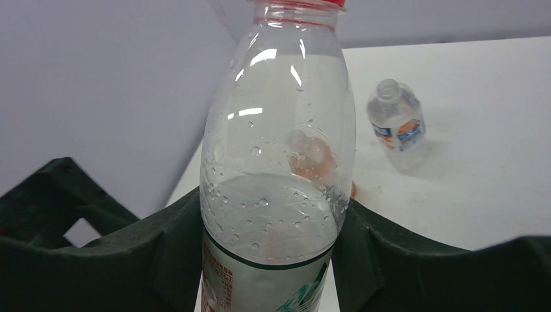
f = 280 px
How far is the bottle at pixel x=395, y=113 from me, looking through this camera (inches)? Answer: 14.9 in
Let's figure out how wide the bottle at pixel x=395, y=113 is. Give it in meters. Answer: 0.067 m
